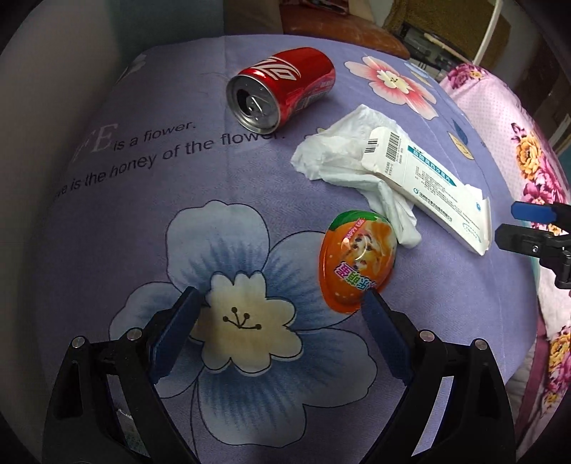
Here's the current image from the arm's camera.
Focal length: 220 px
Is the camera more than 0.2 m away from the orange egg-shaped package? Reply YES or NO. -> NO
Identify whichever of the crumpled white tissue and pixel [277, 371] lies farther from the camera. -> the crumpled white tissue
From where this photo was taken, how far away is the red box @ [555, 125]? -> no red box in view
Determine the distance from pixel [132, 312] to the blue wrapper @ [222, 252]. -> not found
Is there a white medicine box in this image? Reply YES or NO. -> YES
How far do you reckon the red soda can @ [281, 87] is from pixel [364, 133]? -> 0.088 m
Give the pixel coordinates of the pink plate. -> not visible
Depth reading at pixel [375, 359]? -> 0.113 m
